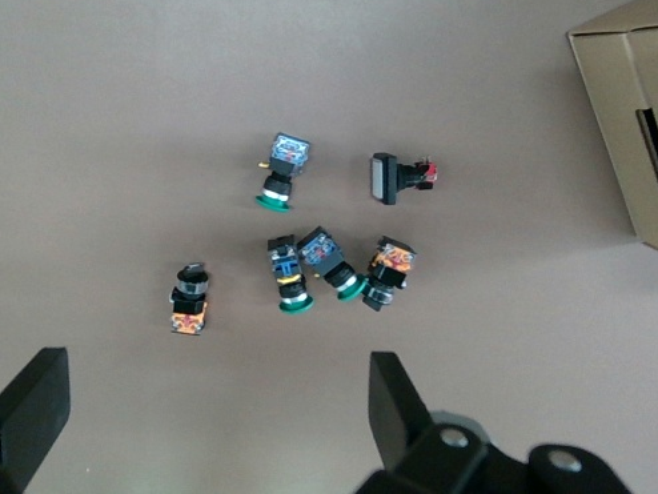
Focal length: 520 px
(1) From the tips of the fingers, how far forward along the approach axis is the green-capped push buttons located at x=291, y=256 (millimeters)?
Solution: roughly 367 mm
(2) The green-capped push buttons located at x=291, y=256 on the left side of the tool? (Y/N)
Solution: N
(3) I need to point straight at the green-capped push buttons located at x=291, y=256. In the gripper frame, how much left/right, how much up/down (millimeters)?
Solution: 47 mm right; 66 mm down
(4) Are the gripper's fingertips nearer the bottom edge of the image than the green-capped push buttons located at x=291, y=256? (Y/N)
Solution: Y
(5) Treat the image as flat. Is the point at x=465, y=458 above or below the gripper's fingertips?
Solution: below
